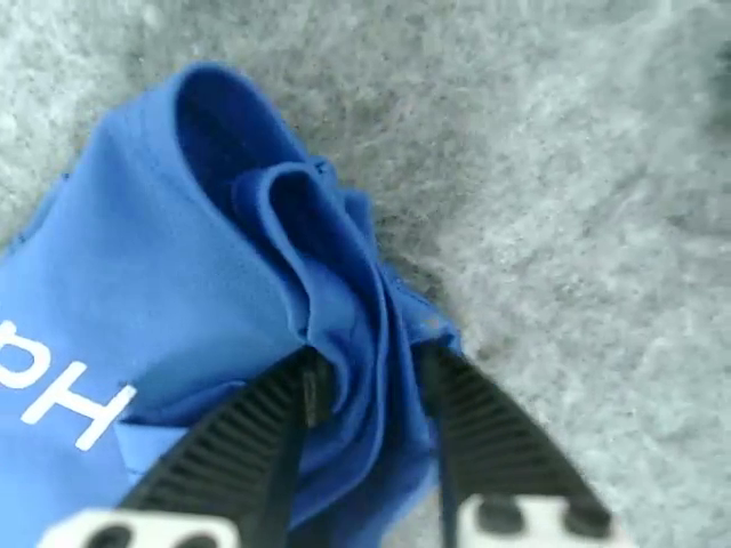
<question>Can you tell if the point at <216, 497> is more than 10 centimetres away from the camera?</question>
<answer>no</answer>
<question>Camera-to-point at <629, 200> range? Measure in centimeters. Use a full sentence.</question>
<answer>The camera is separated from the point at <629, 200> by 11.2 centimetres.</answer>
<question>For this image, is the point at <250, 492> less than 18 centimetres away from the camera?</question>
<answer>yes</answer>
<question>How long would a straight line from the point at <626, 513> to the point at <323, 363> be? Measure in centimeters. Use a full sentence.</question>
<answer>In the real scene, the point at <626, 513> and the point at <323, 363> are separated by 11.3 centimetres, point to point.</answer>
